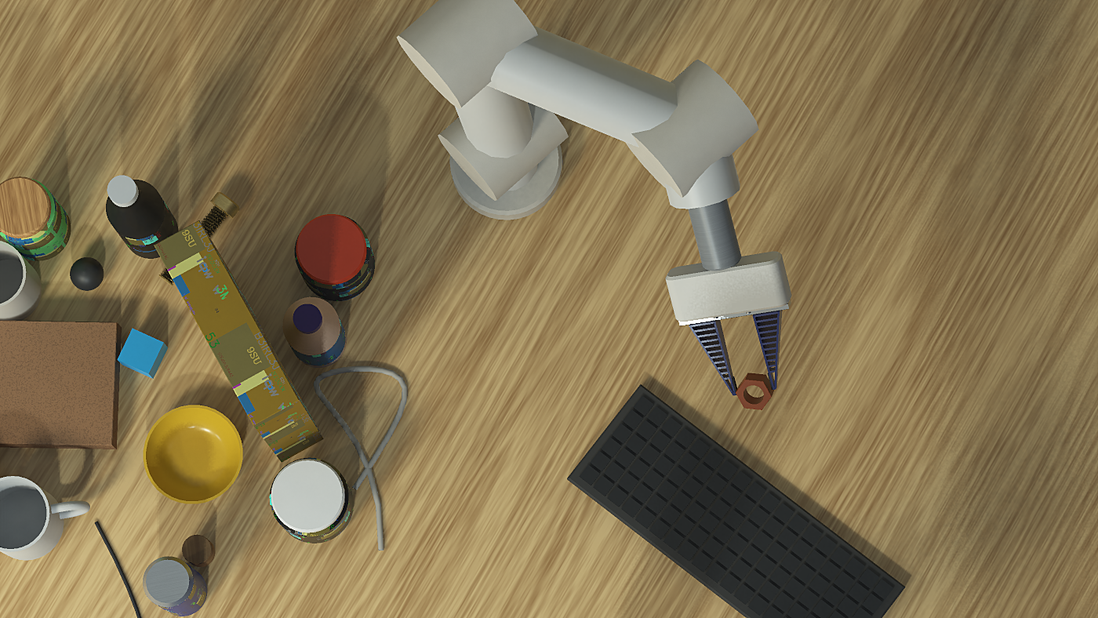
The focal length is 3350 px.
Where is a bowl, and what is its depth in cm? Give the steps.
Pixel: (193, 454)
Edge pixels: (143, 454), (242, 454)
Span in pixels = 242 - 143 = 99 px
Real span ≈ 10.6 cm
Distance from the camera = focal length × real span / span in pixels = 3350 × 10.6 / 99 = 358.7 cm
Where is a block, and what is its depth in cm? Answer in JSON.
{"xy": [143, 353], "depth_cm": 360.9}
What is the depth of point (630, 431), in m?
3.61
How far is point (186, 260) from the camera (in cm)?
335.4
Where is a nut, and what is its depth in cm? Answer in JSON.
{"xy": [753, 401], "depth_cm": 338.8}
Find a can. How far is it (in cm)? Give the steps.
Pixel: (175, 586)
Edge pixels: (160, 607), (188, 566)
Span in pixels = √((188 - 160)² + (607 - 566)²) = 50 px
Real span ≈ 5.2 cm
Distance from the camera = focal length × real span / span in pixels = 3350 × 5.2 / 50 = 348.4 cm
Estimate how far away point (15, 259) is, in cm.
366.0
